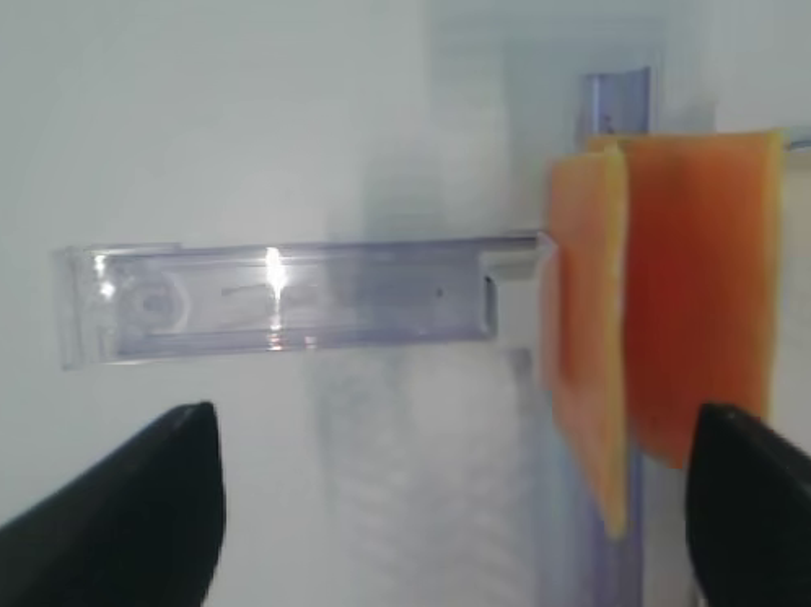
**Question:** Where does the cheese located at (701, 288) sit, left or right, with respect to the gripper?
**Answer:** right

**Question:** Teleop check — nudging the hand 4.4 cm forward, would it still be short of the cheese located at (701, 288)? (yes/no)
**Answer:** yes

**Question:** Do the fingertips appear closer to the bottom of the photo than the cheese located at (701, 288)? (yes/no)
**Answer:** yes

